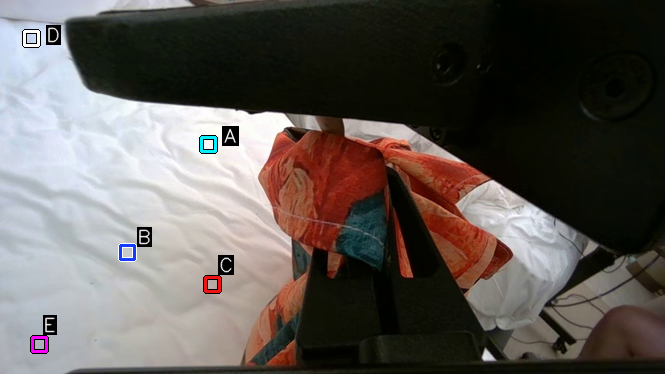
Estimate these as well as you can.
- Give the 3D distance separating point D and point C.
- Approximately 56.6 cm.
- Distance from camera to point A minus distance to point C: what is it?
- Approximately 17.2 cm.
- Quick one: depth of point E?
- Approximately 31.2 cm.
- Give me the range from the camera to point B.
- Approximately 40.4 cm.
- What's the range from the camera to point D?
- Approximately 59.5 cm.
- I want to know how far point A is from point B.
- Approximately 25.3 cm.
